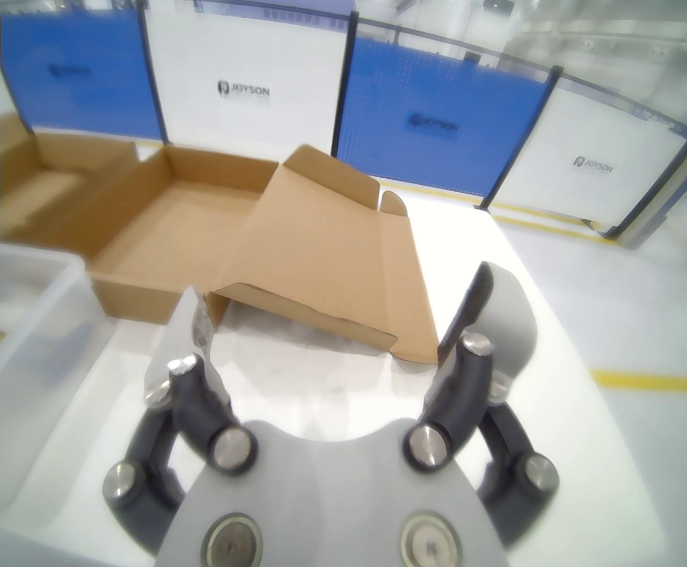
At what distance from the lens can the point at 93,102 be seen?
202.7 cm

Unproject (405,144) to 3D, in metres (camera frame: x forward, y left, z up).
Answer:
(2.159, -0.572, 1.096)

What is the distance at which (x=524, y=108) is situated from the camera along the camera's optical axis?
1.936 m

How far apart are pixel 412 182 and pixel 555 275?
1.412 meters

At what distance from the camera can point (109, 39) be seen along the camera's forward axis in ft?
5.621

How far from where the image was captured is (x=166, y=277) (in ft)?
1.090

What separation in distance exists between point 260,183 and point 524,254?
2332 millimetres

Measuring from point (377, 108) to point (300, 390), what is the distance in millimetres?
2246

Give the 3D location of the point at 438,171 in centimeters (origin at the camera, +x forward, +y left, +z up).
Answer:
(232.3, -91.4, 93.3)

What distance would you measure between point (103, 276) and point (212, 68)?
2349 mm

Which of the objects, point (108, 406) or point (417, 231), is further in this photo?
point (417, 231)

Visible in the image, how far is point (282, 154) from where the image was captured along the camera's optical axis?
2.285m

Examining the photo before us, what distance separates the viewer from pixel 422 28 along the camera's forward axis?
1667 millimetres

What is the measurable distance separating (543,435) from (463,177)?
253.4cm

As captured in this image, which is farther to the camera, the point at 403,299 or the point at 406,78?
the point at 406,78

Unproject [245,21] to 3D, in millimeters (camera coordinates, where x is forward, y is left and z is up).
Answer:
(1671, 638, 1742)

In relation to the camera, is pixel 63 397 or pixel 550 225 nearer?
pixel 63 397

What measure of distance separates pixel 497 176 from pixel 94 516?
9.637 feet

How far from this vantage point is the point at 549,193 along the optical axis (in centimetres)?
243.0

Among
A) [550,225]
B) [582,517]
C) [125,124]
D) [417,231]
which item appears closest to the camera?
[582,517]

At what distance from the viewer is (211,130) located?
215.9 cm

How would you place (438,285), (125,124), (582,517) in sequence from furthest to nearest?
1. (125,124)
2. (438,285)
3. (582,517)

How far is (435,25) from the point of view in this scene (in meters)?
1.656
